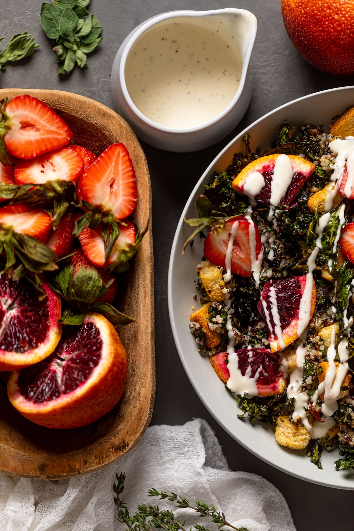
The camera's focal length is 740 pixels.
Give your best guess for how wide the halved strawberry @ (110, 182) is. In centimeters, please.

3.2 cm.

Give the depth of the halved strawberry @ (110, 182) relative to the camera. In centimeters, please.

41.2 cm.

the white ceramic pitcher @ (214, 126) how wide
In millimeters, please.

82 mm.

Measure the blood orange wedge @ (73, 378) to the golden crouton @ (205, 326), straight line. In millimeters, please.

86 mm.

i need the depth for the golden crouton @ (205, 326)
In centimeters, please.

43.5 cm.

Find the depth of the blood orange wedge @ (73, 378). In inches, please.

15.6 in.

